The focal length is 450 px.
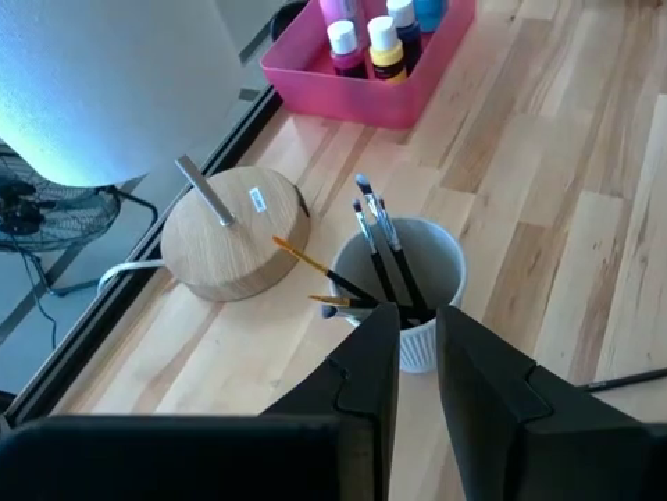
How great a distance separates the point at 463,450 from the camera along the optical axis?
80 mm

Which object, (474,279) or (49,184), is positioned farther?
(49,184)

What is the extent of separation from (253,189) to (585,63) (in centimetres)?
38.8

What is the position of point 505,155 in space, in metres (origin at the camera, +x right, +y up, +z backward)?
(0.171, 0.095, -0.433)

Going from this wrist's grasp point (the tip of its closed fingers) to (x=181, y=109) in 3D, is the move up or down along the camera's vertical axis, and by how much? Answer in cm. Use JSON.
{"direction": "up", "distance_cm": 10.2}

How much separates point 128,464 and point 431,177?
0.432m

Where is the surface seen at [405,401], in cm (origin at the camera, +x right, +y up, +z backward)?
(5.4, -11.2, -33.0)

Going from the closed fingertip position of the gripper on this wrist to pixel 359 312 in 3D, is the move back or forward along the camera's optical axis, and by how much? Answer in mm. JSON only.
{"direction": "forward", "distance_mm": 152}

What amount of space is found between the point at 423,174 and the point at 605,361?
23.7 centimetres

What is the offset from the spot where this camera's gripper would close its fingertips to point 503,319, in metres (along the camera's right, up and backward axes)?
(0.114, -0.034, -0.235)

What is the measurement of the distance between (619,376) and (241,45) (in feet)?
8.667

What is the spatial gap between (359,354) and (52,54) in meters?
0.228

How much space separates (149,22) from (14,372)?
5.753 feet

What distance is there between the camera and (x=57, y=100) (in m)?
0.240

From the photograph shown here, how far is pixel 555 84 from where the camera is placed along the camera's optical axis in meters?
0.468

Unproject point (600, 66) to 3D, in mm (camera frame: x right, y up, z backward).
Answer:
(293, 202, -465)

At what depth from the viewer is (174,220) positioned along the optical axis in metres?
0.456

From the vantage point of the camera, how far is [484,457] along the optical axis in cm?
6.9

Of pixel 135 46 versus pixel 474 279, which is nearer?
pixel 135 46

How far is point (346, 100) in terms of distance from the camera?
49.2 centimetres

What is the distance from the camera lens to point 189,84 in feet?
0.884

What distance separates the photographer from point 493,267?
370 millimetres

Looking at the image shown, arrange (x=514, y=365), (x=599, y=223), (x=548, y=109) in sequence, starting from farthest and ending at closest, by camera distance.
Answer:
1. (x=548, y=109)
2. (x=599, y=223)
3. (x=514, y=365)

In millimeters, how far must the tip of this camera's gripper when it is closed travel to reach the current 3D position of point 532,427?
55

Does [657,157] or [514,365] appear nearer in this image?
[514,365]

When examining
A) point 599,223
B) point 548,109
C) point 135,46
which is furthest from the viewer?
point 548,109

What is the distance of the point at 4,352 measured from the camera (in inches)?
65.46
